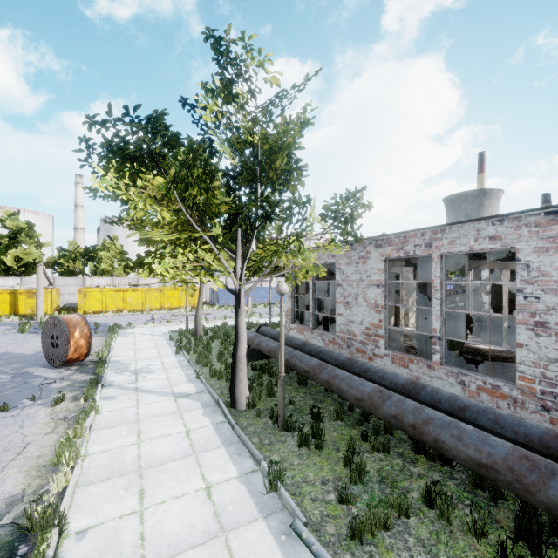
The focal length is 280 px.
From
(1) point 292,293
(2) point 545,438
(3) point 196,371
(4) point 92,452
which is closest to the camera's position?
(2) point 545,438

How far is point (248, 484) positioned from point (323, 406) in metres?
3.43

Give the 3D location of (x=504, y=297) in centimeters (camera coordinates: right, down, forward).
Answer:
(1149, 96, 1423)

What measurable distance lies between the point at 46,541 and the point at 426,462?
6197 millimetres

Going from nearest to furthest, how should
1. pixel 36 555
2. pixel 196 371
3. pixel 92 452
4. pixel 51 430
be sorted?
1. pixel 36 555
2. pixel 92 452
3. pixel 51 430
4. pixel 196 371

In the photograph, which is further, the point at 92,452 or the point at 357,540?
the point at 92,452

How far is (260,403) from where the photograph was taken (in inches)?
315

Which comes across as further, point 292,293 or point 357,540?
point 292,293

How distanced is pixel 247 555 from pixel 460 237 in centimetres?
789

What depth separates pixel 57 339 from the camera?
1162 centimetres

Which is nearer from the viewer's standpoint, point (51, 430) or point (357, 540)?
point (357, 540)

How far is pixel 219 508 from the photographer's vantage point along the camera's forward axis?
14.2 feet

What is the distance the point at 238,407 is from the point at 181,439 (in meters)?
1.76

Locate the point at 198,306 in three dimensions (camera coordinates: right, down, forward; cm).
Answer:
(-478, 163, 1653)

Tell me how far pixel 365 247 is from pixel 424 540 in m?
8.13

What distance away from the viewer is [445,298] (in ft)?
25.7

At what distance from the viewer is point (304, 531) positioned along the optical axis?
378 centimetres

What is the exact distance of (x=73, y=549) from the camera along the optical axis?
3682 millimetres

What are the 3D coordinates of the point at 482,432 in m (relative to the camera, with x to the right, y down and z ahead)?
(3.00, 2.27, 4.11)

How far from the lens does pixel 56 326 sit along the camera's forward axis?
1121cm

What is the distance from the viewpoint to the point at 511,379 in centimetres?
911

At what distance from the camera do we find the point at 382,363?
9625mm

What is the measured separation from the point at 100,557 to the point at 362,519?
348cm
